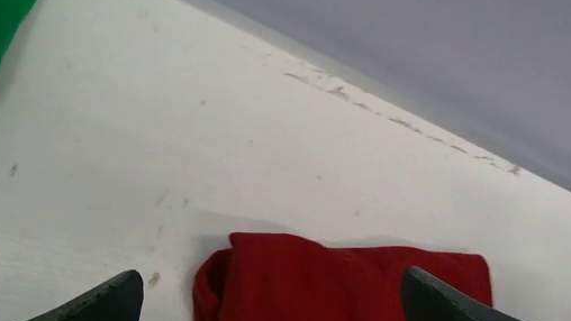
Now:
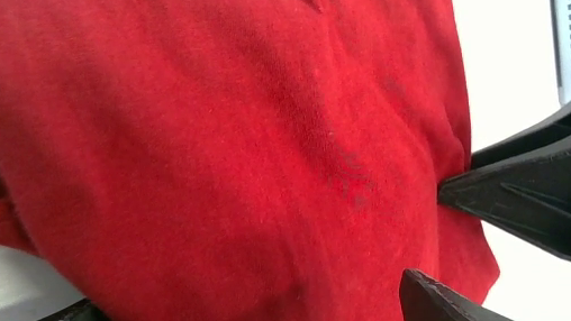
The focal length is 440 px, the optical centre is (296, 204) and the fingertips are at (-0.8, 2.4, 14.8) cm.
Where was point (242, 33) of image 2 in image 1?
[340, 277]
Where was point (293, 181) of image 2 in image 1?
out of view
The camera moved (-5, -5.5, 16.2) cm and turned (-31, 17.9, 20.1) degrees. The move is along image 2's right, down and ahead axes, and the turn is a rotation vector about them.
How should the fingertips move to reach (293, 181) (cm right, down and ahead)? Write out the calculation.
Same point in image 1: out of view, so can't triangulate
Depth by eye ≈ 15.5 cm
Right of the camera = (x - centre x) × depth / focal length = (293 - 296) × 15.5 / 440 = -0.1 cm
Down from the camera = (y - centre y) × depth / focal length = (181 - 204) × 15.5 / 440 = -0.8 cm
Offset = (right, down, depth) - fingertips = (-0.1, -0.8, 15.5) - (-0.8, 2.4, 14.8) = (0.7, -3.2, 0.7) cm
Between the fingers? no
